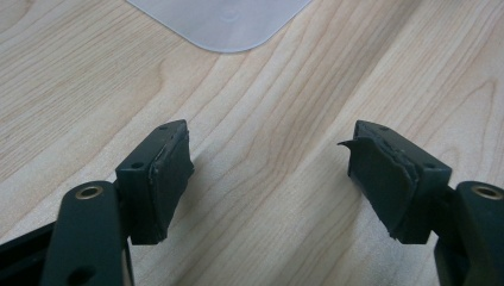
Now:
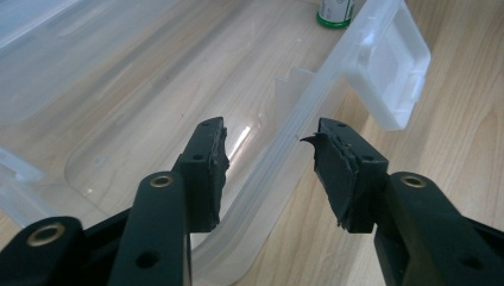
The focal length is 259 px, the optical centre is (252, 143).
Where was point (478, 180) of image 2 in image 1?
out of view
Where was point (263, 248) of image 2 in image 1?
[284, 29]
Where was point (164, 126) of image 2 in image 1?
out of view
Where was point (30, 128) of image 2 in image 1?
out of view
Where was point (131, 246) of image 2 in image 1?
on the gripper
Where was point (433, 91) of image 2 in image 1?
out of view
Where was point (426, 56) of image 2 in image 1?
out of view
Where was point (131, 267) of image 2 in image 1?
on the gripper
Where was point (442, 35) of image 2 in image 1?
out of view
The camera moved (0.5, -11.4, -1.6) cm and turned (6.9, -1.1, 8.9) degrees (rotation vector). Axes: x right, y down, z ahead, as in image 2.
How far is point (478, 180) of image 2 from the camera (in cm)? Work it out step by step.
Match in image 1: out of view, so can't triangulate
Estimated depth ≈ 17.5 cm
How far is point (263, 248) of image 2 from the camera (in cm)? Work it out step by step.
Match in image 1: (284, 29)
Lens distortion: small
With the camera's turn undone = (284, 29) rotated by (-6.9, 1.1, -8.9) degrees = (273, 61)
Disparity in y = 61 - 248 = -187 px
Pixels from centre = 61 - 143 = -82 px
Depth = (focal length · move down - pixels from centre · move ahead) / disparity = (259 · (-11.4) - (-82) · (-1.6)) / (-187) = (-2952.6 - 131.2) / (-187) = -3083.8 / (-187) = 16.5 cm
